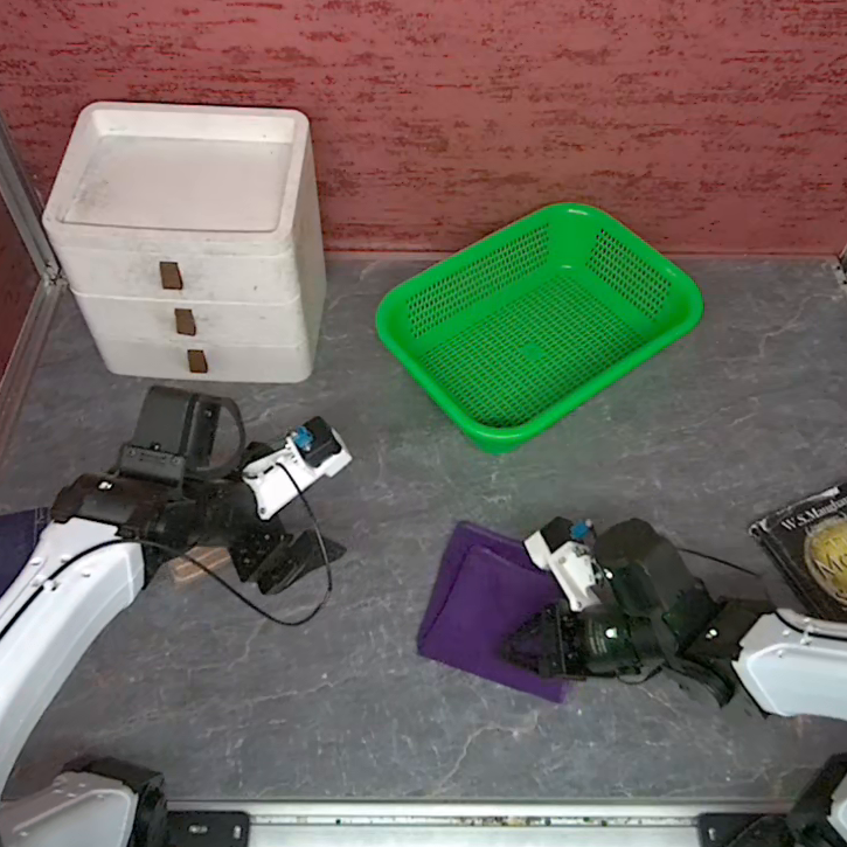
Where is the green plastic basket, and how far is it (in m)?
(501, 333), 1.141 m
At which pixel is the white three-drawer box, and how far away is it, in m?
(191, 240), 0.903 m
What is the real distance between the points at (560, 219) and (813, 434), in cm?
42.2
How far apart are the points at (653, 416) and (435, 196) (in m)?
0.420
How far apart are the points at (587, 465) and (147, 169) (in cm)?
62.7
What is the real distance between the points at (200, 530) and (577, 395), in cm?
46.5
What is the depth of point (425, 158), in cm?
113.2
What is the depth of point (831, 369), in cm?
111.8
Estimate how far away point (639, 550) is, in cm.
69.8
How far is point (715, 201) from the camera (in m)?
1.191
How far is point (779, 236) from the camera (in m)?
1.246
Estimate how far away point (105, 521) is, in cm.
57.5
